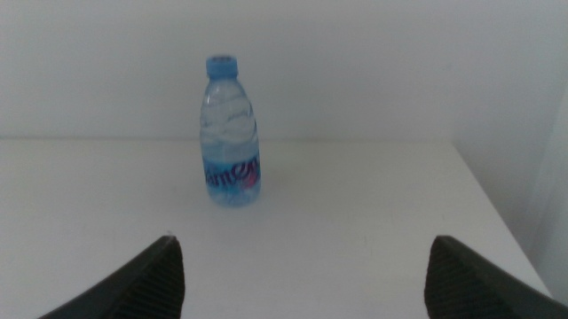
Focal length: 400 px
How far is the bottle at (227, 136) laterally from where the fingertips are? Left 6.8 cm
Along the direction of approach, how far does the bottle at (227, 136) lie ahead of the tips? 31.1 cm
